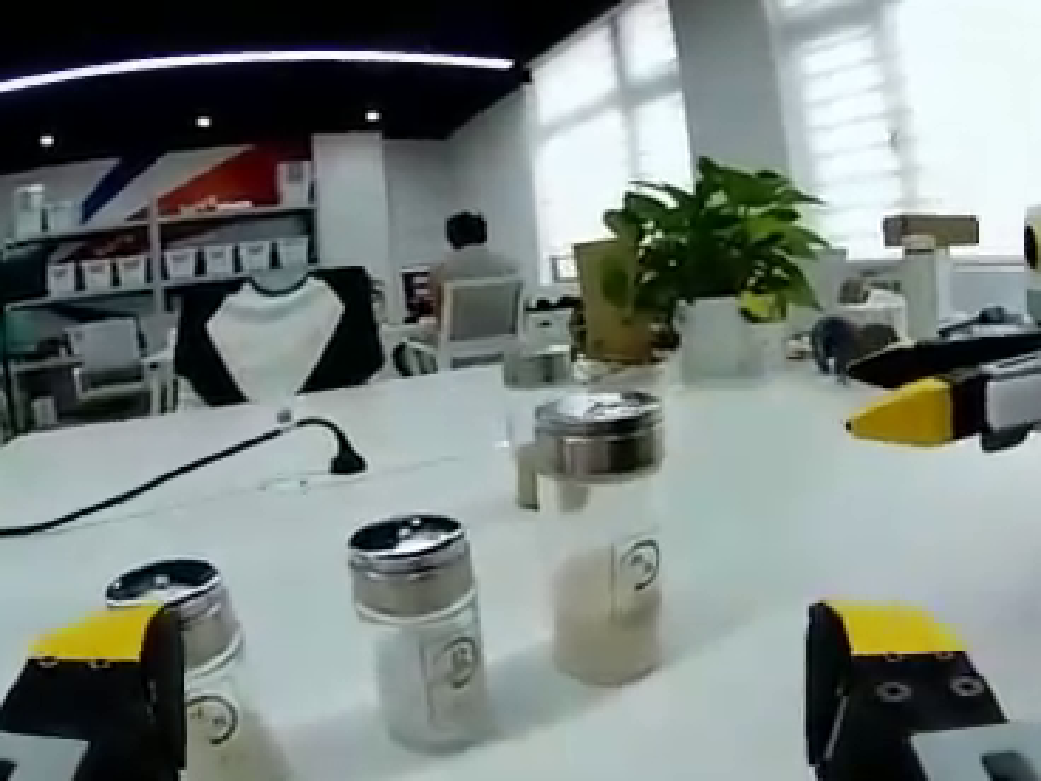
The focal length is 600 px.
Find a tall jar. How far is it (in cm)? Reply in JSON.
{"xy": [598, 440], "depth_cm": 22.2}
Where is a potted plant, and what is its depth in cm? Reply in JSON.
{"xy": [722, 244], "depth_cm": 87.2}
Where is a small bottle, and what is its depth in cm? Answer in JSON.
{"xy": [408, 561], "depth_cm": 18.7}
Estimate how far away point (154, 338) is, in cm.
434.4
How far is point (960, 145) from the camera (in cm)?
165.1
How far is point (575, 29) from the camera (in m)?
3.654
